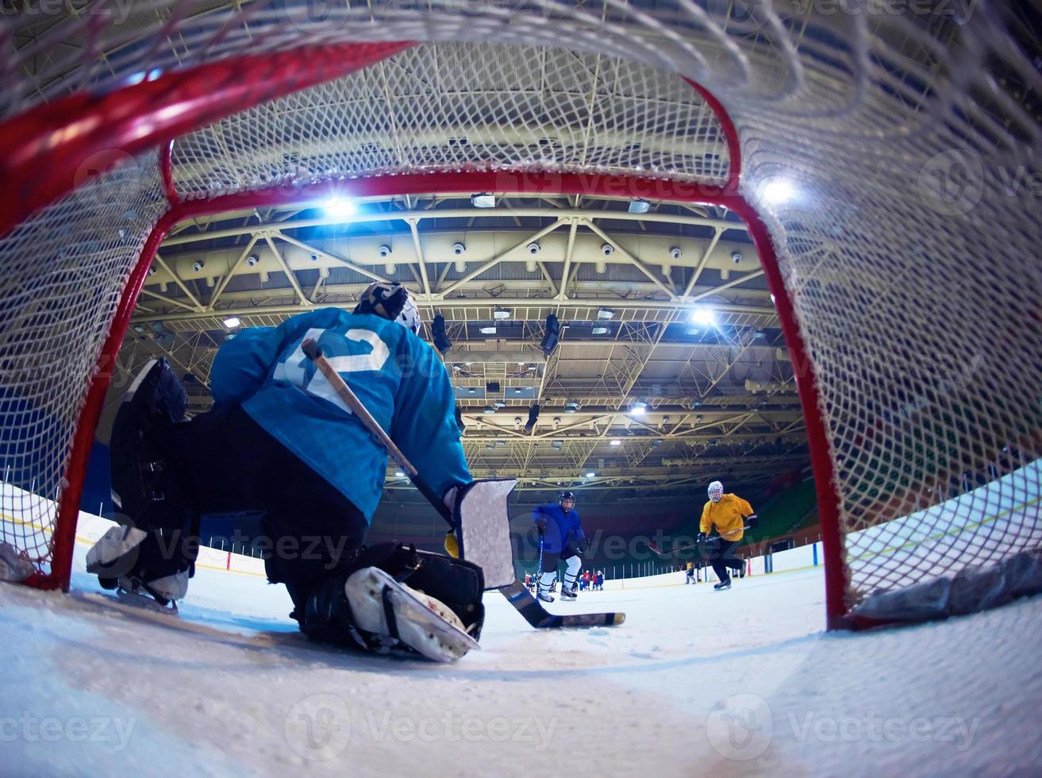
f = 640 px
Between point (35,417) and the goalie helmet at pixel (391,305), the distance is 3.4 feet.
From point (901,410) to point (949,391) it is 0.4 feet.
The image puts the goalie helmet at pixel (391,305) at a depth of 6.7 feet.
